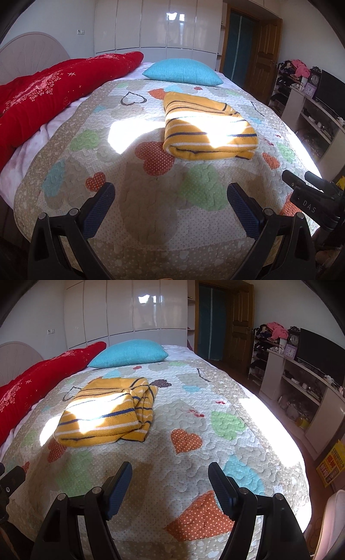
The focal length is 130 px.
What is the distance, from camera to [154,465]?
0.196m

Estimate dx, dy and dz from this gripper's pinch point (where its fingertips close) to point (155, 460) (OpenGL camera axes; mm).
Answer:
(-24, -13, -75)

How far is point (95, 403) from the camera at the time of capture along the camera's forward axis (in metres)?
0.216

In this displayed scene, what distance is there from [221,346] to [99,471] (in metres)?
3.521

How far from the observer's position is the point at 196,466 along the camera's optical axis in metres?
0.191

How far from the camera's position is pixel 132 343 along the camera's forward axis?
578mm

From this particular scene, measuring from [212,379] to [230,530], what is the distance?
441 mm

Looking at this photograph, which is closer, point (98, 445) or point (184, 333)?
point (98, 445)

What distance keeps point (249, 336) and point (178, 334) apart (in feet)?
4.258

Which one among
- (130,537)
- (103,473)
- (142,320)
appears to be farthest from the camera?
(142,320)

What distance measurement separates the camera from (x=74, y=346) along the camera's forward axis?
1539mm

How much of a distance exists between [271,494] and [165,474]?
0.176 m

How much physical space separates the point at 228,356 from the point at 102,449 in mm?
3131

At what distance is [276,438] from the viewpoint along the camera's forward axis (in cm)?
22.9

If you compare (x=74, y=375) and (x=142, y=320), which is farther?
(x=142, y=320)

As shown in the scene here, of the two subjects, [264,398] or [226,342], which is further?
[226,342]

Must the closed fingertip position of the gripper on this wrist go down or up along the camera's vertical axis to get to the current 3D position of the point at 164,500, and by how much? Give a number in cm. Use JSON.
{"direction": "down", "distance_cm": 5.9}

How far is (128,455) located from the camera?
0.210 meters

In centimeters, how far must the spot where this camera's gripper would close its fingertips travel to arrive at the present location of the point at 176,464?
7.1

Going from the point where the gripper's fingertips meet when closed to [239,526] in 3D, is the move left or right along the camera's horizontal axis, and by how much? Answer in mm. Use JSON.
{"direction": "right", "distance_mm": 32}

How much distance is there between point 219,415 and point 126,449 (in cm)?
21.2

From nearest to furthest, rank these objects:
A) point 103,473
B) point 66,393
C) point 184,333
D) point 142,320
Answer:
point 103,473, point 66,393, point 142,320, point 184,333

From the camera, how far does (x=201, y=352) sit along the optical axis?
2739 mm

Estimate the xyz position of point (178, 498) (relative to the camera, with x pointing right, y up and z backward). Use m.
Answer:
(0.011, -0.093, -0.159)

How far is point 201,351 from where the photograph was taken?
8.932 ft

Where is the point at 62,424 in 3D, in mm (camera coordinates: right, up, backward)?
(-210, 8, -196)

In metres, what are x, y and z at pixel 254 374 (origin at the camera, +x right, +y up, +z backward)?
(1.418, 0.901, -1.752)
